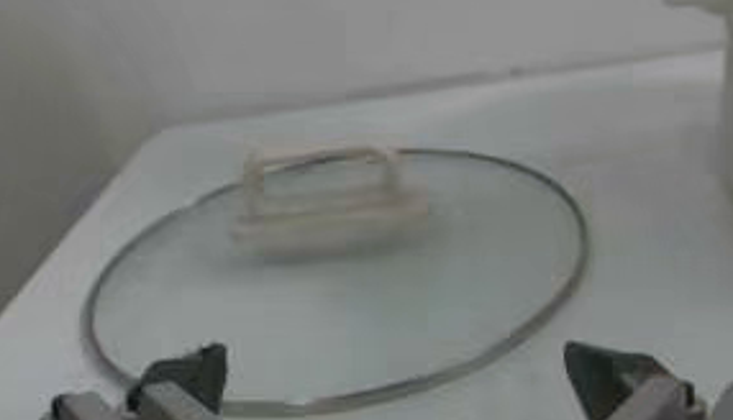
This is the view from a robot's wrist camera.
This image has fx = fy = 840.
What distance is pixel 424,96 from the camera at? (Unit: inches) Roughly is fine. roughly 29 inches
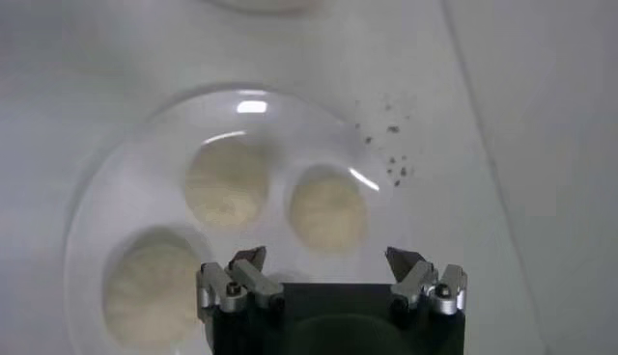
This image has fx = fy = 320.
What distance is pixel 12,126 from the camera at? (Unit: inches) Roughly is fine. roughly 10 inches
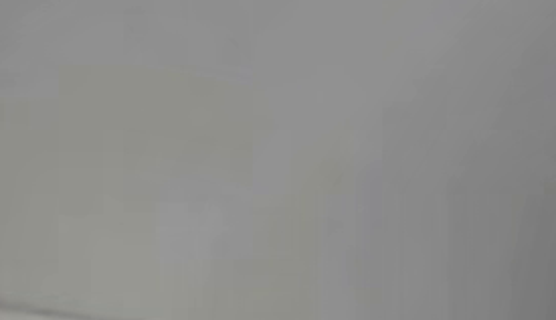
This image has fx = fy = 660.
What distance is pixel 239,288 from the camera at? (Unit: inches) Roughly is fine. roughly 26 inches
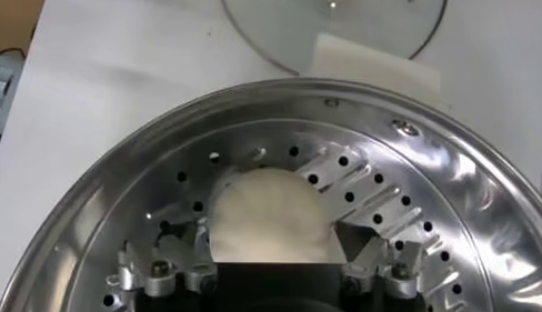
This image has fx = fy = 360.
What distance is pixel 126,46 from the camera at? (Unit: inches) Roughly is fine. roughly 15 inches
